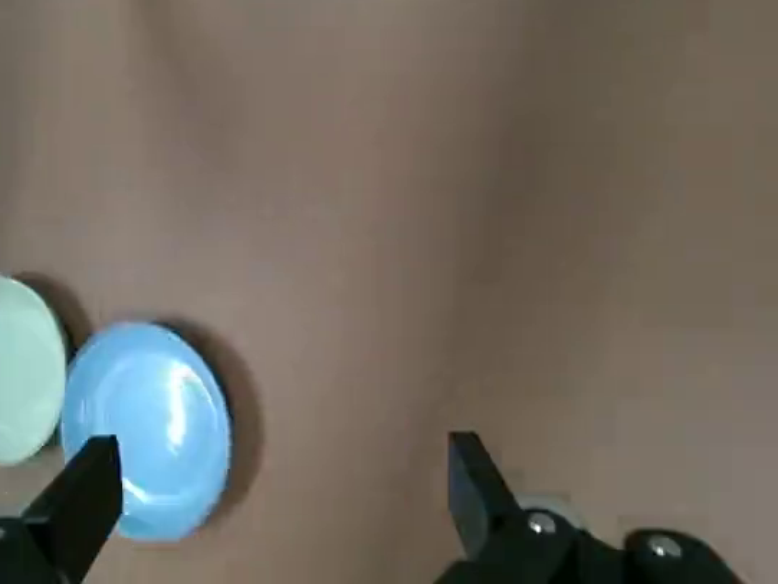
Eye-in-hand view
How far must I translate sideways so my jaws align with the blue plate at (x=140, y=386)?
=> Should be 16.7 cm left.
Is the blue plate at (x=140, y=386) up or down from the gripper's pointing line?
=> The gripper should go down.
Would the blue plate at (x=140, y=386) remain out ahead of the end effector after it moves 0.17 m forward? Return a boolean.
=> True
